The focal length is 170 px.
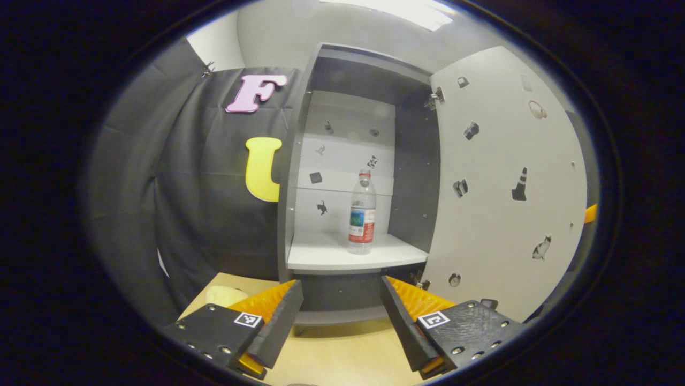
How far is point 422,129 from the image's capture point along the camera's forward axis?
46.1 cm

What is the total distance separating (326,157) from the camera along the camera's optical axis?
599mm

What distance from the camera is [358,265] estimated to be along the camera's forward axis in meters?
0.342

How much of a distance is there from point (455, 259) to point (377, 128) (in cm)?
59.6

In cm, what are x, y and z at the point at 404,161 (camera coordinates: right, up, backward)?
(22.1, 14.2, -57.1)

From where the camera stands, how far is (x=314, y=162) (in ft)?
1.936

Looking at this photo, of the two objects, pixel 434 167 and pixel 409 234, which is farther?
pixel 409 234

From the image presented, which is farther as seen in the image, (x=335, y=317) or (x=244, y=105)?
(x=244, y=105)

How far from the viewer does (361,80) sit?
1.471 ft

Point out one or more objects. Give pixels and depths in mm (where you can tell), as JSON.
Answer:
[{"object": "wooden table", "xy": [342, 359]}, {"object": "cabinet", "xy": [300, 176]}, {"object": "bottle", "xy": [362, 211], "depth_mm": 401}]

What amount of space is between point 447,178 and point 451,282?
0.895ft

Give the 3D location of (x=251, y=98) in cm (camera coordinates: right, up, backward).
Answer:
(-49.6, 60.7, -68.6)

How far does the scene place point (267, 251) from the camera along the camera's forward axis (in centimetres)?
67.3

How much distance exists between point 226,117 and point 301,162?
1.839 ft

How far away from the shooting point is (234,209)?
63.7 centimetres

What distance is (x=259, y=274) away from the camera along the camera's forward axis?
2.177 feet

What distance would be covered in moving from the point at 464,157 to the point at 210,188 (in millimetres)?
923

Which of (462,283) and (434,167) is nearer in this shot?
(462,283)
